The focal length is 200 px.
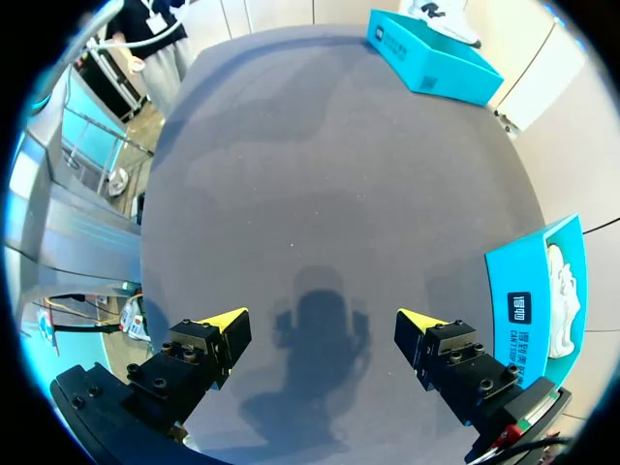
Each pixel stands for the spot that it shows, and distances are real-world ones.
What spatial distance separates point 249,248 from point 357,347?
8.42 inches

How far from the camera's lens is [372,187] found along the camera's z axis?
31.2cm

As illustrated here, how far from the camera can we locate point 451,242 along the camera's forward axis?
294mm

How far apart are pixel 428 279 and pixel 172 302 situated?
42.0cm

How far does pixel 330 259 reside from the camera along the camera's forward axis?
287 mm

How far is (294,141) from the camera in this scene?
1.083 ft

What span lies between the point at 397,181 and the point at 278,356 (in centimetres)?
33.0

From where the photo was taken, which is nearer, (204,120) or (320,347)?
(320,347)

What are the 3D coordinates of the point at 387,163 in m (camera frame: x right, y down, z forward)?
(0.111, -0.130, 0.323)

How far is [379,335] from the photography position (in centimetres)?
26.3

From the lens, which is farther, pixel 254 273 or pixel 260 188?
pixel 260 188

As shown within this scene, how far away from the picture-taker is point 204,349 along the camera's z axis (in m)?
0.064

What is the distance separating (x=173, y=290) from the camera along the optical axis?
27.0cm

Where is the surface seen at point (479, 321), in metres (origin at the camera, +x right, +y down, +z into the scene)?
(0.278, 0.147, 0.264)

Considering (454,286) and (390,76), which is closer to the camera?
(454,286)

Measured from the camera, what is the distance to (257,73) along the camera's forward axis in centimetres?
38.7

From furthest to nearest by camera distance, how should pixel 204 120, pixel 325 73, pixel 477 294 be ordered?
pixel 325 73, pixel 204 120, pixel 477 294

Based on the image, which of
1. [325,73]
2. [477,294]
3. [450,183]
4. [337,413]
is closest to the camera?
[337,413]

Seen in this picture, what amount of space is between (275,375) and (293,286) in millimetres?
142

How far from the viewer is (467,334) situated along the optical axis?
6.2 centimetres

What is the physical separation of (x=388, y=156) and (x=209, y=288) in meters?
0.369

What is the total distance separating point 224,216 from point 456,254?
387 mm

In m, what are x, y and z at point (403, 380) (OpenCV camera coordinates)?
(0.126, 0.222, 0.246)
